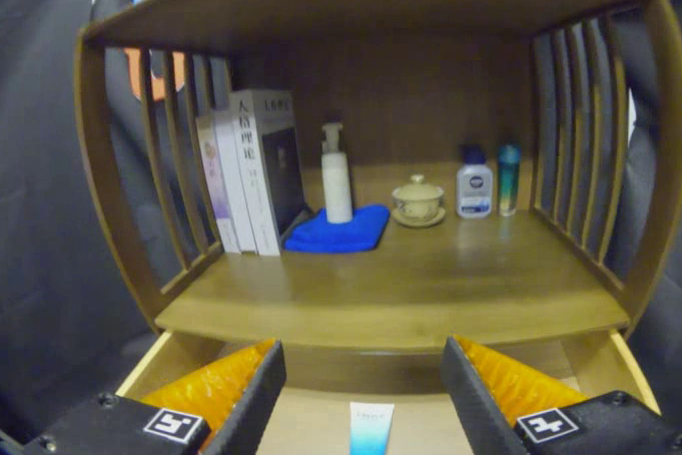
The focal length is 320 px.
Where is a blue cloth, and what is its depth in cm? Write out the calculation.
Position in the image: (341, 232)
Opposite edges: (288, 236), (385, 226)
Size in pixels = sqrt((385 - 288)^2 + (236 - 226)^2) = 98 px
True size: about 14.8 cm
Distance = focal length * true size / size in pixels = 320 * 14.8 / 98 = 48.3 cm
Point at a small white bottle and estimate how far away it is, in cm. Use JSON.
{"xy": [473, 187], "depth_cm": 51.2}
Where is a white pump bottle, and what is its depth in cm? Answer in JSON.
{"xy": [334, 177], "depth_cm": 51.6}
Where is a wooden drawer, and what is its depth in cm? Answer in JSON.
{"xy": [601, 357], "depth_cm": 24.3}
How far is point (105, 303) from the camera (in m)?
0.81
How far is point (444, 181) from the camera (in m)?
0.55
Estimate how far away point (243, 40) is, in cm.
37.6
